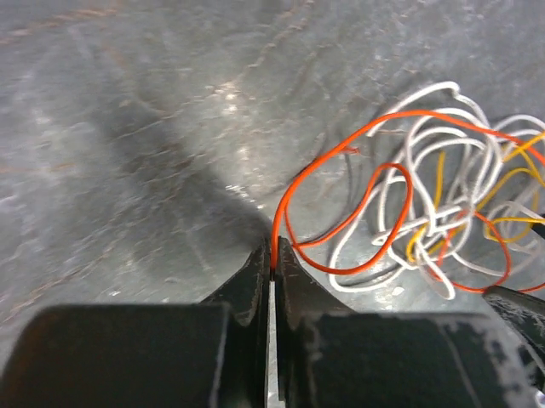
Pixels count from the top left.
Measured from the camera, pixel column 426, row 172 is 17.3 centimeters away.
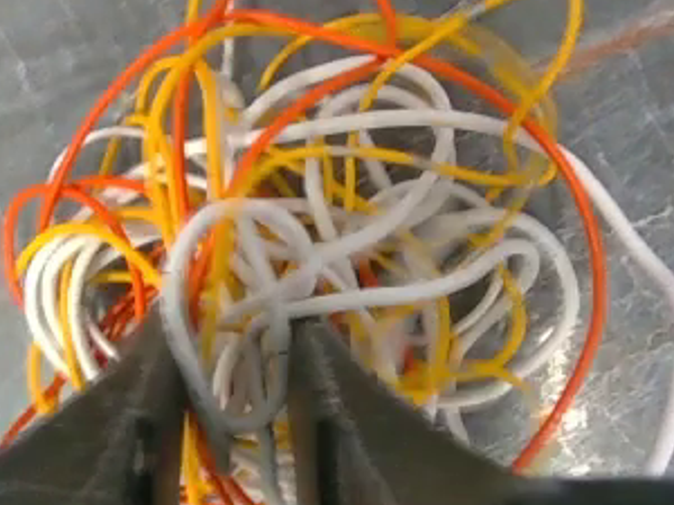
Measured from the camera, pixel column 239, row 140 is 15.2 centimeters away.
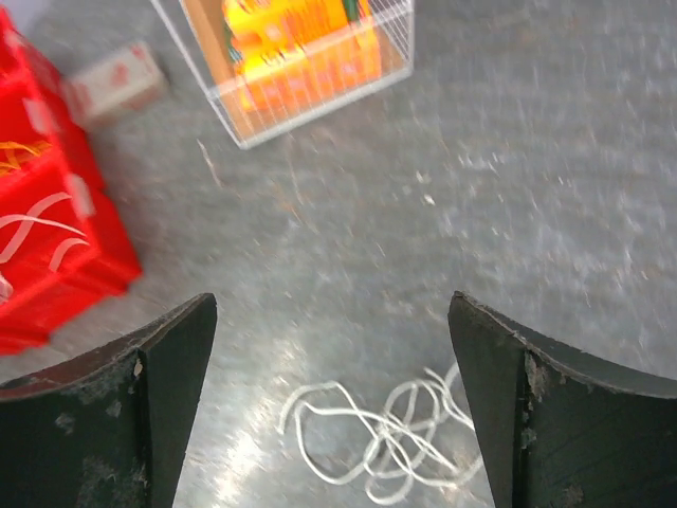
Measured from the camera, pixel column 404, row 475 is 31.2 centimeters away.
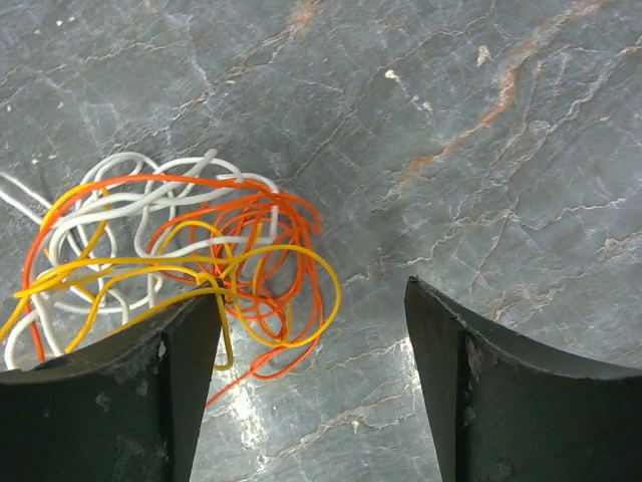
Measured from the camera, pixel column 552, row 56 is 19.9 centimeters away.
